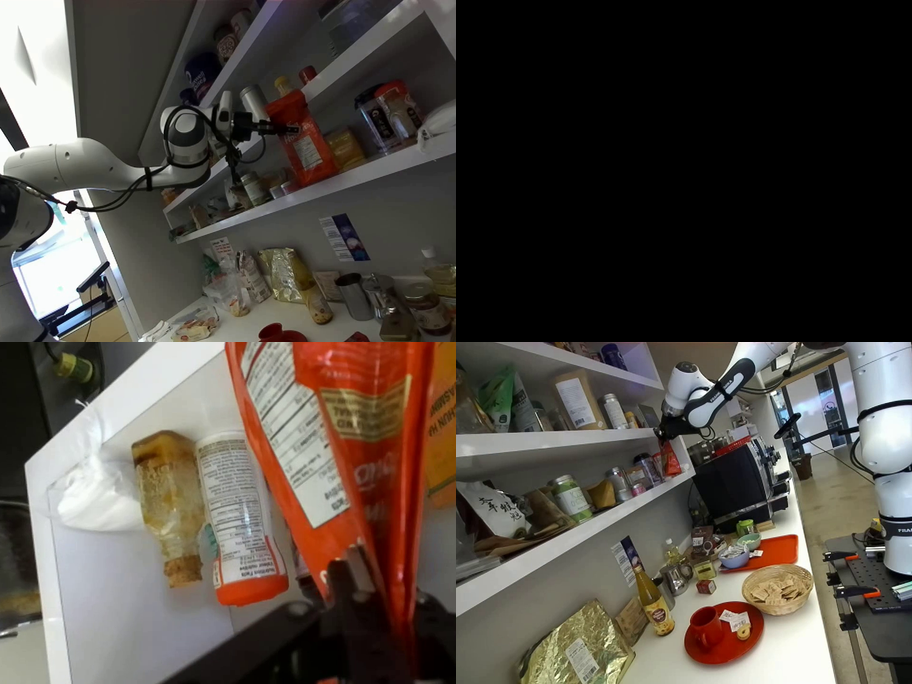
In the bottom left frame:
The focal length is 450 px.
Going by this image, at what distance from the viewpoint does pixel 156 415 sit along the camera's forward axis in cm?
33.5

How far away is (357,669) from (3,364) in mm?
538

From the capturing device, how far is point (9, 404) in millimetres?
502

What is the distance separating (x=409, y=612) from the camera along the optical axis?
115 mm

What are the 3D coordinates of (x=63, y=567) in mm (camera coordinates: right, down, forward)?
(-147, 50, 423)

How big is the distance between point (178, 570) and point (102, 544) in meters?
0.136

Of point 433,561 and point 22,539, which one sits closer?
point 433,561

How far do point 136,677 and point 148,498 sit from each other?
0.595 feet

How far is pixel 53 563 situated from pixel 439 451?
0.341m

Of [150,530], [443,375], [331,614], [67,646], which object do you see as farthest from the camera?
[67,646]

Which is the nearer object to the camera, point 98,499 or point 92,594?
point 98,499

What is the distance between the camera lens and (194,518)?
1.181ft

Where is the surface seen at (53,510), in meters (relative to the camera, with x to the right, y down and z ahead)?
(-0.157, -0.002, 0.427)

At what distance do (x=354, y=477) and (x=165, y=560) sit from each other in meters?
0.229

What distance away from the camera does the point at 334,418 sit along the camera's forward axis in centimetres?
15.3

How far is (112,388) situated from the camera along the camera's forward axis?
357 mm

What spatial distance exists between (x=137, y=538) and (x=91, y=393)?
420 mm

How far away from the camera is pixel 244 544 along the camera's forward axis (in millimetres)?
358

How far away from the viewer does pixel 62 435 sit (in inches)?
16.27

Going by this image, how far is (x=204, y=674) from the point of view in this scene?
0.096 metres

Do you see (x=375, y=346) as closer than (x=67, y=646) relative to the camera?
Yes

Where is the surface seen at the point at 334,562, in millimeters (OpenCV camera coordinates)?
(40, 18, 161)

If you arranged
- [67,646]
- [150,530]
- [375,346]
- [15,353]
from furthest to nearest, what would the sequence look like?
[15,353]
[67,646]
[150,530]
[375,346]
